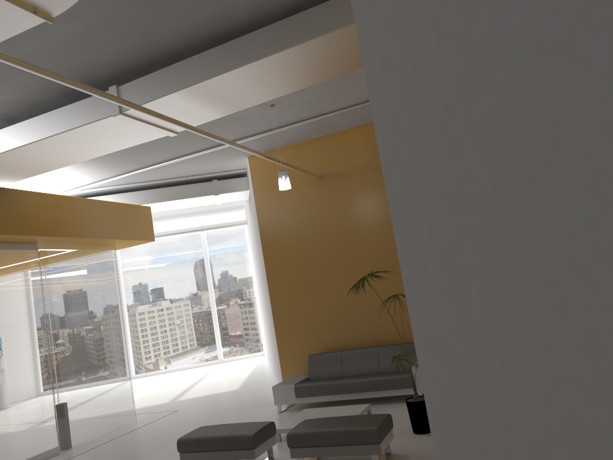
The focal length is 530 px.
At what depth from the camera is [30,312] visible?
817cm

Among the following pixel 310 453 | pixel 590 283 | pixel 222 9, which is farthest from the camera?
pixel 310 453

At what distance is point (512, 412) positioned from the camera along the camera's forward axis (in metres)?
1.17

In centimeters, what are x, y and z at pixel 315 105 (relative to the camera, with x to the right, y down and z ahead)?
(14, -185, 785)

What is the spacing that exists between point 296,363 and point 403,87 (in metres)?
8.44

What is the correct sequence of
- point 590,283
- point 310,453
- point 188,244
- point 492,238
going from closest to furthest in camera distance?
point 590,283 → point 492,238 → point 310,453 → point 188,244

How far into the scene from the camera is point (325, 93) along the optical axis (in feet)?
24.5

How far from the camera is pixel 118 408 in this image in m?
9.42

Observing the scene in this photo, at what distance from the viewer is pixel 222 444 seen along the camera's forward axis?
19.1 feet

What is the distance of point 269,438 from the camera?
603 centimetres

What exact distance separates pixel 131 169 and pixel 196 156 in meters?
1.22

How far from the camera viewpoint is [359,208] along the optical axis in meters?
9.17

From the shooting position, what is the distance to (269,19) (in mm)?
5225

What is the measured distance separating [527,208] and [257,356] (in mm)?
17056

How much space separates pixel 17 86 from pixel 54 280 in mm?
3917

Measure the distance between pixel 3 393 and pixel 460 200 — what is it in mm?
8140

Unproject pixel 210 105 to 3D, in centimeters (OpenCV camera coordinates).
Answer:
(-108, -139, 594)

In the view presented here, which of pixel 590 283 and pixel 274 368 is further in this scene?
pixel 274 368

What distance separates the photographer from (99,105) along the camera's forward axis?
5.79 meters

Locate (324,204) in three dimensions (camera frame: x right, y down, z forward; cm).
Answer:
(31, -45, 943)

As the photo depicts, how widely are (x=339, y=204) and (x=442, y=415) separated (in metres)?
7.76

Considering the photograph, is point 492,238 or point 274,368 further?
point 274,368

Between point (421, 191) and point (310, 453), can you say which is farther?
point (310, 453)
